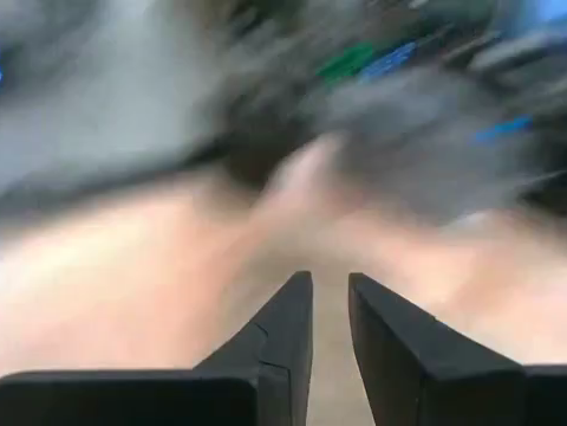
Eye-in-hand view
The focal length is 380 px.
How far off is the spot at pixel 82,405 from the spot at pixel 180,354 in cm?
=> The distance is about 23.6cm.
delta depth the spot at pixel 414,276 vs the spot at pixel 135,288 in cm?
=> Just about 12.2cm.
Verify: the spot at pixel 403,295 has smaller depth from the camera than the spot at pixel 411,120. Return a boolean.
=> True
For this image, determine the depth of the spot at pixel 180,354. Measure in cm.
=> It's roughly 25.5cm from the lens.
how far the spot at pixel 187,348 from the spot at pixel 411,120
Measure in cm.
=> 39.1cm or so.
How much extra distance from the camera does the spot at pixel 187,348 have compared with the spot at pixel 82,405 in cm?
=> Around 22.4cm deeper.
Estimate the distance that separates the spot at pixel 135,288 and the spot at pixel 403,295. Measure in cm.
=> 25.1cm or so.
